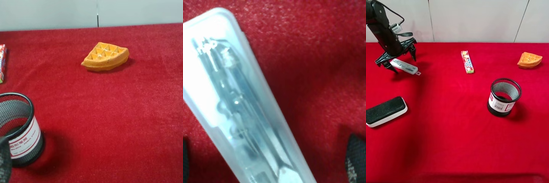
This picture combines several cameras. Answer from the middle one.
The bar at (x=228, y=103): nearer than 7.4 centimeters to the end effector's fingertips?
Yes
